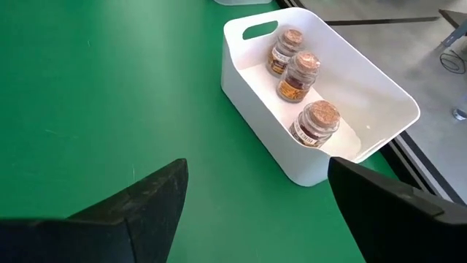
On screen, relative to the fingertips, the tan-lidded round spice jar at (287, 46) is higher.
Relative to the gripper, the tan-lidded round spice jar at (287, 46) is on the right.
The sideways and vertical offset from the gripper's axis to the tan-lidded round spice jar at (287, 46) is 5.8 centimetres to the right and 5.3 centimetres up.
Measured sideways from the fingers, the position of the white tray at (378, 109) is 15.9 centimetres to the right.
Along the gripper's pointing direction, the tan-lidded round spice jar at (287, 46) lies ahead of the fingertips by 22.4 centimetres.
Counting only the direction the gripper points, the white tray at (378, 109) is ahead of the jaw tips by 17.3 centimetres.
